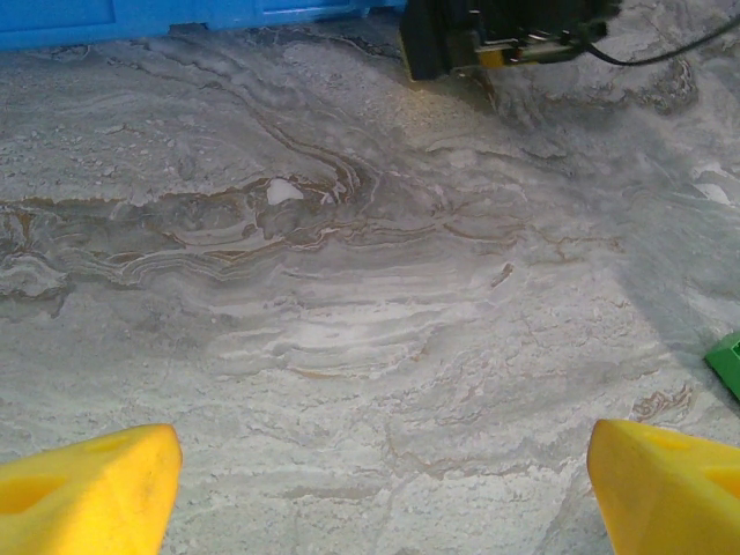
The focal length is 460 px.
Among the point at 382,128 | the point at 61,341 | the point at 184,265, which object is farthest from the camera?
the point at 382,128

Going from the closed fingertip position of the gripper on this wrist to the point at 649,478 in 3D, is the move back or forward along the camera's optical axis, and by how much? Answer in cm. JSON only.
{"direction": "back", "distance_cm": 2.0}

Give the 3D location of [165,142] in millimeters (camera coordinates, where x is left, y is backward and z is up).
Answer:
(126, -270, 81)

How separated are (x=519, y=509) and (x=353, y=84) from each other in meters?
0.292

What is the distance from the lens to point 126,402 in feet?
0.688

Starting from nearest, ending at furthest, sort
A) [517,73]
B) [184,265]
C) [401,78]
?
[184,265] → [401,78] → [517,73]

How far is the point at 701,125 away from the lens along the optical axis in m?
0.421

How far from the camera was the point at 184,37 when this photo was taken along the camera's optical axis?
306 mm

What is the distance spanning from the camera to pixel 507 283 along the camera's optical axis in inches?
11.48

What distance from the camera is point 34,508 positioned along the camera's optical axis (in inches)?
2.39

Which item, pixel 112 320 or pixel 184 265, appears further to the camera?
pixel 184 265

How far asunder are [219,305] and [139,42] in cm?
19.3

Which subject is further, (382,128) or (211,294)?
(382,128)

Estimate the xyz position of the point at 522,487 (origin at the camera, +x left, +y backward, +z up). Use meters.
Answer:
(-0.078, -0.241, -0.112)

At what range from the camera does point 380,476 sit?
225 mm

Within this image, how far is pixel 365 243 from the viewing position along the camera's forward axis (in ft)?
0.910

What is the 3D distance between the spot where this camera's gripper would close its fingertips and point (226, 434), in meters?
0.148

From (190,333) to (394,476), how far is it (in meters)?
0.126

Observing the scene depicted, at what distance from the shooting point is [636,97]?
413mm

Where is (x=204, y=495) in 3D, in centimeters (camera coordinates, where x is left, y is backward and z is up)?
(7.7, -20.3, -9.8)

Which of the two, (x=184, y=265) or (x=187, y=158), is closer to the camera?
(x=184, y=265)

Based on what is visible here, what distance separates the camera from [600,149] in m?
0.370

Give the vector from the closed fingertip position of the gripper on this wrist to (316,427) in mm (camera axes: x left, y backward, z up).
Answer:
(31, -134, -40)

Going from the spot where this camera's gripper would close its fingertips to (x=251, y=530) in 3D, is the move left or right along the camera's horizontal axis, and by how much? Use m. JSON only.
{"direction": "left", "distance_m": 0.057}

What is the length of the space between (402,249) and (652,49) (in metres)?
0.379

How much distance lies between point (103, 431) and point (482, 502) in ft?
0.612

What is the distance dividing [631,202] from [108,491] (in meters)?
0.384
